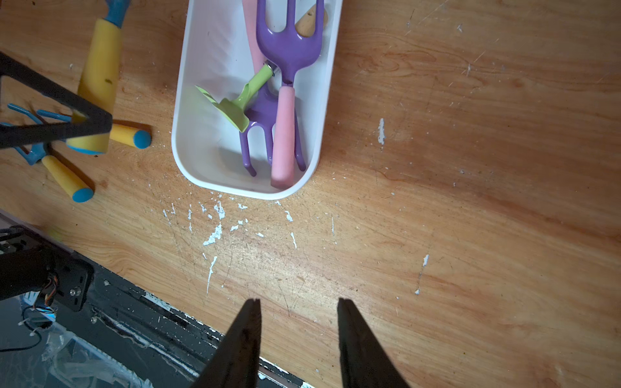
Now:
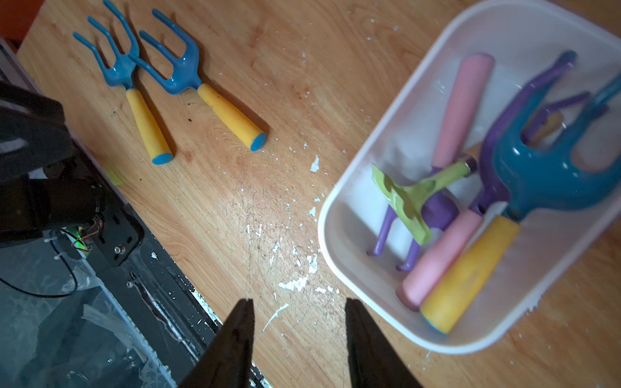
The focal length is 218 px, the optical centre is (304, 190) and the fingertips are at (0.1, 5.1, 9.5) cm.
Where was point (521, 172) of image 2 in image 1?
[279, 48]
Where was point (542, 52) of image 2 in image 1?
out of view
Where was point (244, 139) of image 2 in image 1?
[129, 141]
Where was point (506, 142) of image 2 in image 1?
[260, 29]
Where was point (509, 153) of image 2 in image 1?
[266, 37]
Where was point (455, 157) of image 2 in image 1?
[263, 63]
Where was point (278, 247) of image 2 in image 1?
[191, 213]
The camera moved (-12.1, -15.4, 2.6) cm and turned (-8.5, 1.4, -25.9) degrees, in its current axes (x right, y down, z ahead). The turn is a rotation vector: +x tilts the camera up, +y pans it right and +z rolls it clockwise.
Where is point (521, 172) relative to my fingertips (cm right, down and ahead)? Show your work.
In image 1: (279, 48)
Lens distortion: small
Without the rotation = (279, 48) rotated by (8.5, -1.4, 25.9) degrees = (351, 0)
Disparity in y = 0 - 172 = -172 px
Pixels from centre = 0 - 190 = -190 px
Depth = (focal length × move down - pixels from centre × move ahead) / disparity = (218 × (-15.4) - (-190) × 2.6) / (-172) = (-3357.2 - (-494)) / (-172) = -2863.2 / (-172) = 16.6 cm
Right of the camera = (x - centre x) × depth / focal length = (521 - 304) × 16.6 / 218 = 16.5 cm
Down from the camera = (y - centre y) × depth / focal length = (172 - 190) × 16.6 / 218 = -1.4 cm
Offset = (right, down, depth) - fingertips = (16.5, -1.4, 16.6) - (0.1, 5.1, 9.5) = (16.4, -6.5, 7.1) cm
Would the fingertips close on that exact spot? no
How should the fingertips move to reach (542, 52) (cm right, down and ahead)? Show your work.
In image 1: out of view, so can't triangulate
Estimated depth ≈ 18.0 cm
Right of the camera ≈ 19.7 cm
Down from the camera ≈ -10.7 cm
Offset = (right, down, depth) - fingertips = (19.7, -10.7, 18.0) - (0.1, 5.1, 9.5) = (19.6, -15.8, 8.5) cm
Would the fingertips close on that exact spot? no
